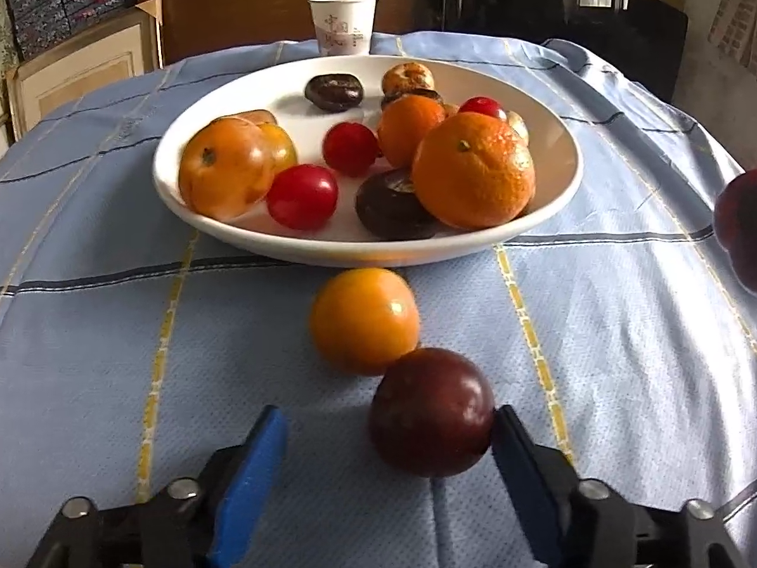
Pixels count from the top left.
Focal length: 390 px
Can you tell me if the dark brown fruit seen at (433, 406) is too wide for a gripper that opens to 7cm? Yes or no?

no

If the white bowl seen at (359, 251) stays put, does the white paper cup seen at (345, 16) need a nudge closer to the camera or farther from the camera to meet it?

closer

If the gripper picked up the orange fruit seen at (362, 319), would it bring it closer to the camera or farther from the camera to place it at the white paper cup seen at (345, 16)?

farther

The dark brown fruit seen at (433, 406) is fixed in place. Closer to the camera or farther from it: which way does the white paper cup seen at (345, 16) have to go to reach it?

closer

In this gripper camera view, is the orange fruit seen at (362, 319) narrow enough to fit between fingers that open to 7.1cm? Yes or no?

yes

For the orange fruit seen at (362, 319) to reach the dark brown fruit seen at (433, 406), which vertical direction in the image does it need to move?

down

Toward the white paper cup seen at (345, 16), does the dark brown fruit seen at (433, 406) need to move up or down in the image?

up

